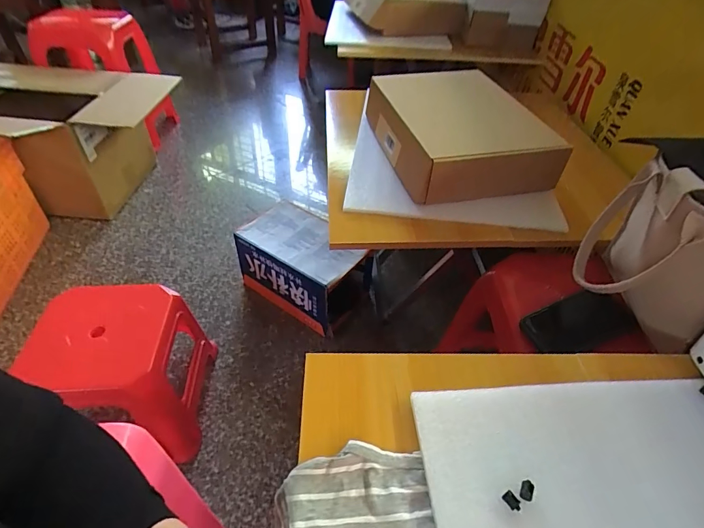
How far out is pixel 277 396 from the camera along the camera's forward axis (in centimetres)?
98.3

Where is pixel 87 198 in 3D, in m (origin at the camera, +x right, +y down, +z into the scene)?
(-0.914, -0.224, 1.384)

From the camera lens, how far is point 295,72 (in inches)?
103.59

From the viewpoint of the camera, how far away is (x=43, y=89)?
1355mm

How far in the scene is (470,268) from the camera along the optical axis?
115.4 cm

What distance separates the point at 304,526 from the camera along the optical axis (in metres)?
0.32

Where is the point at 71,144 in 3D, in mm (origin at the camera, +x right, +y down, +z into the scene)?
(-858, -366, 1227)

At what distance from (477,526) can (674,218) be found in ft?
1.35

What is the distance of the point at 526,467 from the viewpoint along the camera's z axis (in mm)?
338

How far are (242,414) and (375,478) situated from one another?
0.69 metres

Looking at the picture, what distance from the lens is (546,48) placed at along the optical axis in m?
1.22

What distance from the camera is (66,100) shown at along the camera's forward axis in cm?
129.5

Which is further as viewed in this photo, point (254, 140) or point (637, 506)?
point (254, 140)

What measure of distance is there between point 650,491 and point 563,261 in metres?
0.39

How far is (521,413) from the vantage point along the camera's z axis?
1.218 feet

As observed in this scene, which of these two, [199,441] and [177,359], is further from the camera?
[177,359]

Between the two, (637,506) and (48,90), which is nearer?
(637,506)

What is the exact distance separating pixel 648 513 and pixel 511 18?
1.29 metres

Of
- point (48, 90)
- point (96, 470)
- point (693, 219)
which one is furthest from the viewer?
point (48, 90)

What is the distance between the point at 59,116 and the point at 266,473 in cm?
120.7

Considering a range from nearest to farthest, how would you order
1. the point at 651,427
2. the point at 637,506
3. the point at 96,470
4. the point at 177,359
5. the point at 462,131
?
the point at 96,470 → the point at 637,506 → the point at 651,427 → the point at 177,359 → the point at 462,131

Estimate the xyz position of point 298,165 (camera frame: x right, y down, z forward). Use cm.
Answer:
(-37.9, -69.1, 282.2)

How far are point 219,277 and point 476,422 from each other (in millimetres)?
1048
